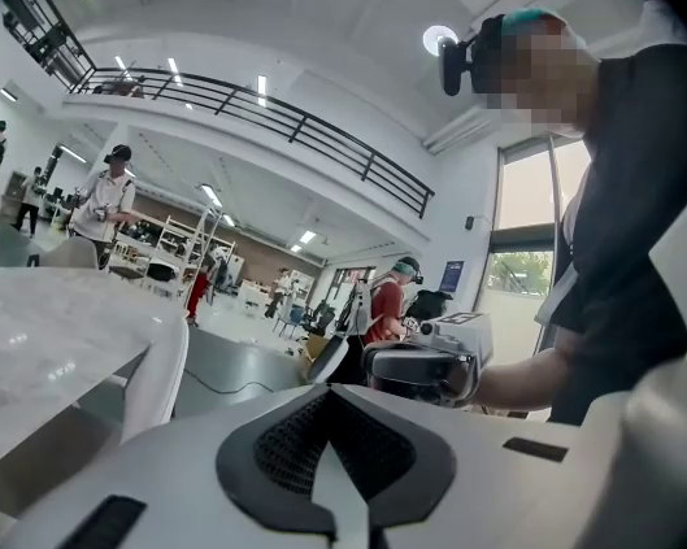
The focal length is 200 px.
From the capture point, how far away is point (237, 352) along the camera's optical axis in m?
2.119

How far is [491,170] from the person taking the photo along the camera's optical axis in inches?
99.26

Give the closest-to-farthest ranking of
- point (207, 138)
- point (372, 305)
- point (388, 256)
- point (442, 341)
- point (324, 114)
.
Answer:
point (442, 341)
point (372, 305)
point (207, 138)
point (324, 114)
point (388, 256)

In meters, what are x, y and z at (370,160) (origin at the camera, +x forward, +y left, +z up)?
(3.049, -0.470, 1.901)

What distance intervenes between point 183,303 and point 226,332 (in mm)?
904

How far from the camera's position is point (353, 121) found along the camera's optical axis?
3.029 metres

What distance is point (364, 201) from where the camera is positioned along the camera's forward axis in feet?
9.244

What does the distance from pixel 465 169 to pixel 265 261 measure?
17.795 feet

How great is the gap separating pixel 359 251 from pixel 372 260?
0.592 metres

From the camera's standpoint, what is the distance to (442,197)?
324.3 centimetres

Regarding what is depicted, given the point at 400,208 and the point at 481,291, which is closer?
the point at 481,291

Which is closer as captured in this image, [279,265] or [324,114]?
[324,114]

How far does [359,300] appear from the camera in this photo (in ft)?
4.675

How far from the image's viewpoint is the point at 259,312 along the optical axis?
210.72 inches

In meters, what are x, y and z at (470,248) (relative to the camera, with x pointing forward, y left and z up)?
(2.386, -1.680, 0.358)

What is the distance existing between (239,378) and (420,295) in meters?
2.225

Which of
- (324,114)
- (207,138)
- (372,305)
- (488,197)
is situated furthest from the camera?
(324,114)

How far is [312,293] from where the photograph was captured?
570.7cm

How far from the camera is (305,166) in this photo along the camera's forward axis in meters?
2.482

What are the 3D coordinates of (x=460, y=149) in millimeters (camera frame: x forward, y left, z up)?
(3168, -2233, 2378)

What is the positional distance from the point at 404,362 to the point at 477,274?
2692 mm

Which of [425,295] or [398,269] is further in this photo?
[425,295]

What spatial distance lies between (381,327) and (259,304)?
15.905 feet
